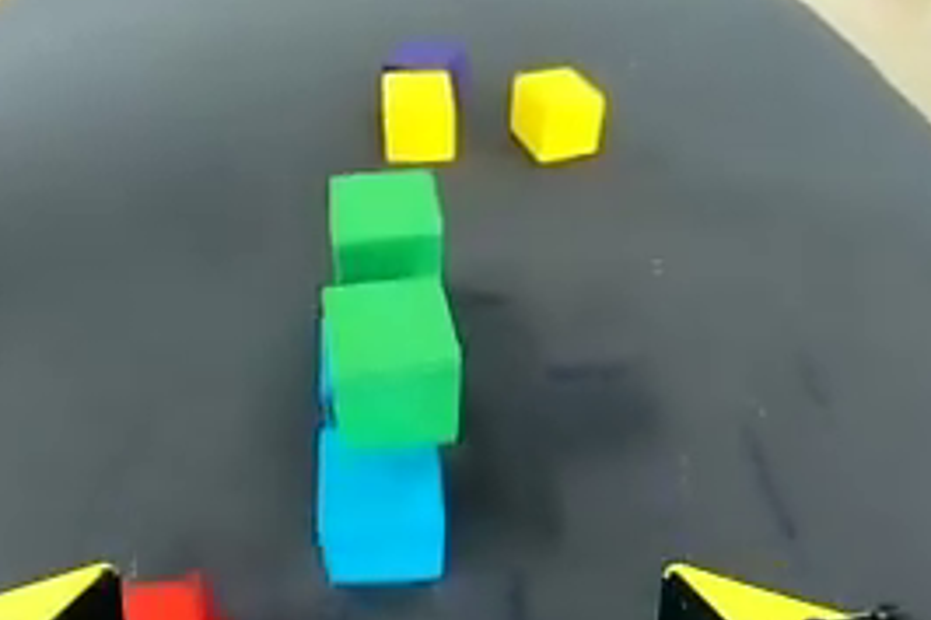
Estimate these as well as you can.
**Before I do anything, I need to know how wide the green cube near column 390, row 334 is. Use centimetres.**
2.9 cm.

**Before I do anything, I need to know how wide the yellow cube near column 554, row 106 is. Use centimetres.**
4.1 cm.

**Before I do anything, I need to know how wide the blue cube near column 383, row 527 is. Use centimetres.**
3.0 cm.

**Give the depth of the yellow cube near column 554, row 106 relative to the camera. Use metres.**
0.306 m.

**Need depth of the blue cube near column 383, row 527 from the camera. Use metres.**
0.170 m.

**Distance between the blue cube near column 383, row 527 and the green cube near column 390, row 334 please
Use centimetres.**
4.6 cm.

